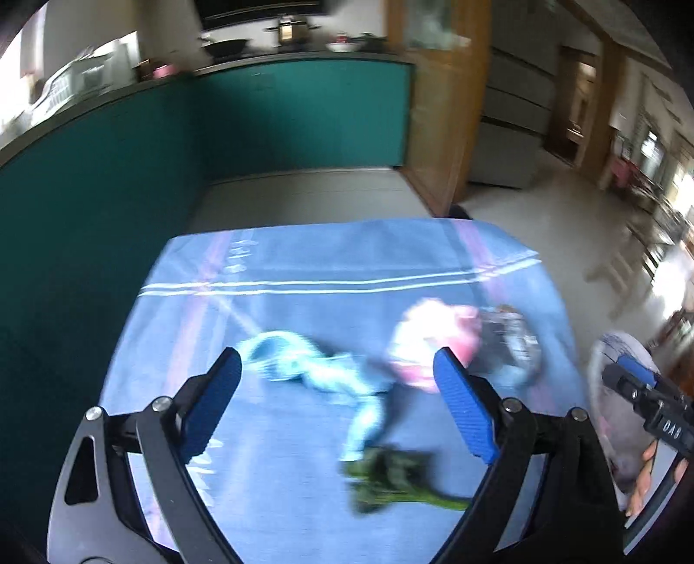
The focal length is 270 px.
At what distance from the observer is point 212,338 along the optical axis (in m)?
0.238

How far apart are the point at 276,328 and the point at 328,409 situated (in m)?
0.093

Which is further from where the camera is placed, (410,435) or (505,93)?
(505,93)

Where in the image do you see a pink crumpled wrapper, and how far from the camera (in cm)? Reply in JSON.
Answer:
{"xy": [429, 342], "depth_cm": 18.5}

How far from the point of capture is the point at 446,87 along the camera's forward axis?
0.918 meters

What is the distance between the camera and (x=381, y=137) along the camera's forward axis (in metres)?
1.473

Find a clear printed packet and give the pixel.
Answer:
(512, 342)

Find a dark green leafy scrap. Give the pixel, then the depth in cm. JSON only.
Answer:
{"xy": [399, 482], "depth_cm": 13.5}

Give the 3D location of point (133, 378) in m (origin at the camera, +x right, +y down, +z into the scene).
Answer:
(-0.203, 0.099, 0.197)

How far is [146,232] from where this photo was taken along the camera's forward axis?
823 mm

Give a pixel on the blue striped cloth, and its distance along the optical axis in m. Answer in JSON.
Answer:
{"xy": [303, 256], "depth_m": 0.320}

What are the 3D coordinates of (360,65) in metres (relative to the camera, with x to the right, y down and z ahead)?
(0.138, -1.188, 1.124)

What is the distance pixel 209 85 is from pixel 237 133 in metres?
0.362

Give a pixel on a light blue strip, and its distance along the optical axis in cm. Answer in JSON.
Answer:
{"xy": [312, 369], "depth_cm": 19.6}

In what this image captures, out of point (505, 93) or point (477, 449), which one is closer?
point (477, 449)

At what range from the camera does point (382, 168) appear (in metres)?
1.641

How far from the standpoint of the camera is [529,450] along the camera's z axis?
45 mm

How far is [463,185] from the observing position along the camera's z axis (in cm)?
121.5

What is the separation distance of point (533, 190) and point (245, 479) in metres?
2.443

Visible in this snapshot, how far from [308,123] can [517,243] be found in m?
1.425

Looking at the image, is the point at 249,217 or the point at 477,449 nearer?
the point at 477,449

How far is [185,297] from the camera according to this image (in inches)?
10.73
